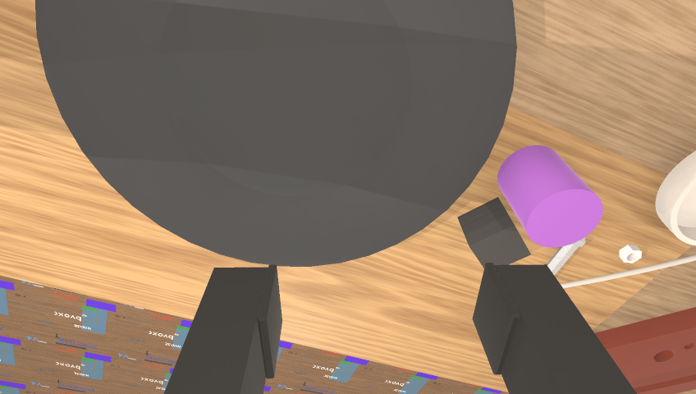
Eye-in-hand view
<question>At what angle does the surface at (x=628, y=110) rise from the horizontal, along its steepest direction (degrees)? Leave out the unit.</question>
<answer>0</answer>
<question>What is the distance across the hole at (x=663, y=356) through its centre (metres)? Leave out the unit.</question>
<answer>0.018</answer>
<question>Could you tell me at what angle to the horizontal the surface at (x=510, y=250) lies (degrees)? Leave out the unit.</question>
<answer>0</answer>
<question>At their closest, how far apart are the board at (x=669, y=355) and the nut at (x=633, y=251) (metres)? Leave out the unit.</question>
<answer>0.092</answer>
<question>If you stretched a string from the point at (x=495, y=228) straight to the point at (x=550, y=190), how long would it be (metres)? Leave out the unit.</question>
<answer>0.051</answer>
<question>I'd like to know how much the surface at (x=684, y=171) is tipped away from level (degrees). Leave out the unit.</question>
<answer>86</answer>
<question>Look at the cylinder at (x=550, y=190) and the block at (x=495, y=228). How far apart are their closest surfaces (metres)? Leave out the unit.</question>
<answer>0.005</answer>
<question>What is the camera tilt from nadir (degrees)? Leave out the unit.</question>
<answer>35</answer>
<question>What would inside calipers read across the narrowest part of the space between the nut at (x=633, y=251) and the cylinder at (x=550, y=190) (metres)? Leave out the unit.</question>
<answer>0.095</answer>
